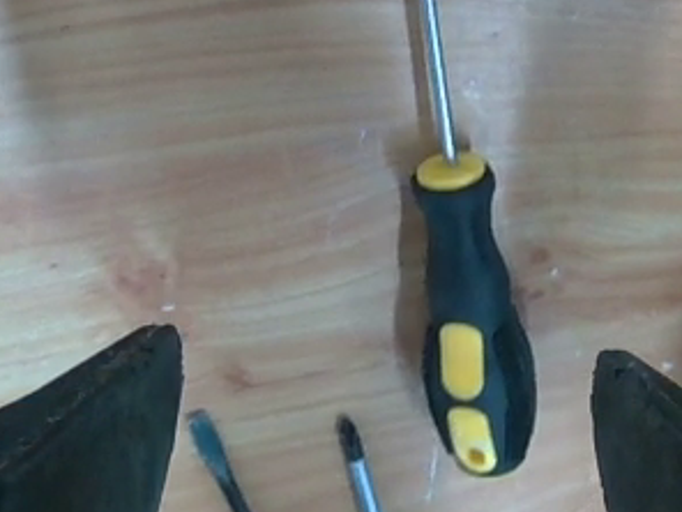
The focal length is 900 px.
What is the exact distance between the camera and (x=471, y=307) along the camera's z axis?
0.197m

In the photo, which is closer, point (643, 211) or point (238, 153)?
point (238, 153)

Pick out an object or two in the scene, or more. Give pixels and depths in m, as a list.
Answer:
- black-and-yellow screwdriver (466,307): 0.197 m

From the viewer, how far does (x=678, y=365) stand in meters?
0.244

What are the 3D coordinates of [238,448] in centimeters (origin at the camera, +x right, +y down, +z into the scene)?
(-2.6, 4.9, 23.3)

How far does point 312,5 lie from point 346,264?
6.1 cm

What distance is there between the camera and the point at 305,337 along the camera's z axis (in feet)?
0.712

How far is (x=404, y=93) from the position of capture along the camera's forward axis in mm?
188

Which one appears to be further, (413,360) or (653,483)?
(413,360)

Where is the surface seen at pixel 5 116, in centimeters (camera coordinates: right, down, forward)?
(-6.5, -2.7, 17.6)

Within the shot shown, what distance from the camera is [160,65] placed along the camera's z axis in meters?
0.176

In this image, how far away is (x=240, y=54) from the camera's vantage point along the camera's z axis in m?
0.177

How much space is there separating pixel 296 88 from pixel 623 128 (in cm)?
7.5

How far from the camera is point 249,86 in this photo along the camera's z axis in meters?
0.181

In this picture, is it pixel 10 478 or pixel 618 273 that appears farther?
pixel 618 273

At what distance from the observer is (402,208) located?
0.202m

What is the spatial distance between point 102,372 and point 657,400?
0.074m

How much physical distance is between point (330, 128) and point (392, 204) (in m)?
0.024
